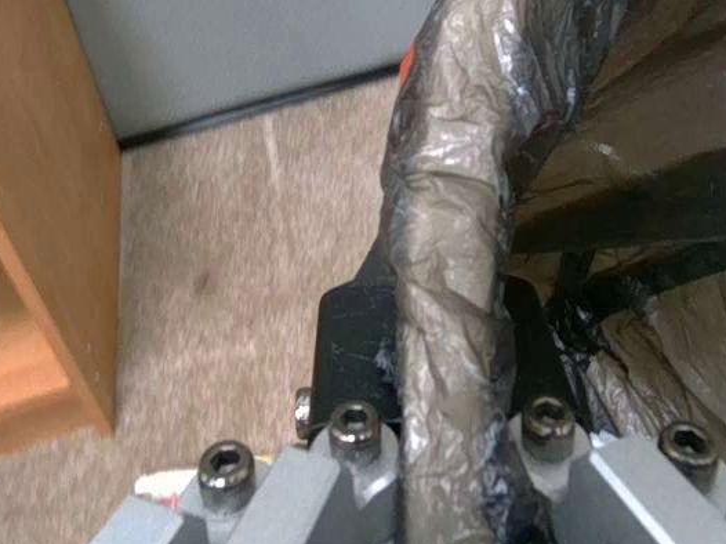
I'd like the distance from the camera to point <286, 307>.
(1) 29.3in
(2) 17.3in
1

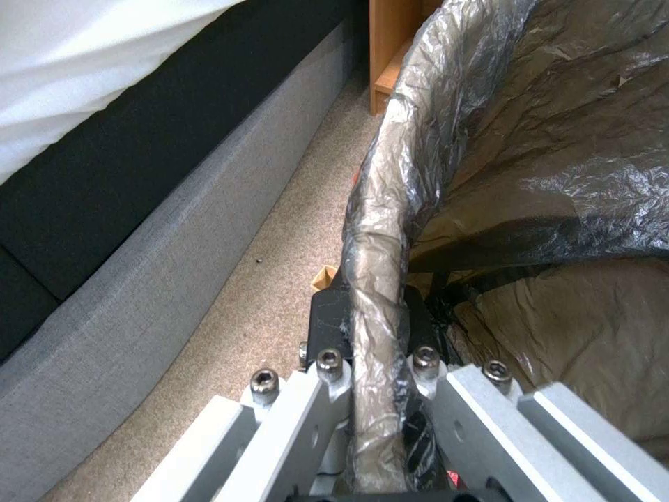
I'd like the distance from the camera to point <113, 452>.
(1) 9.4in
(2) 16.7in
2

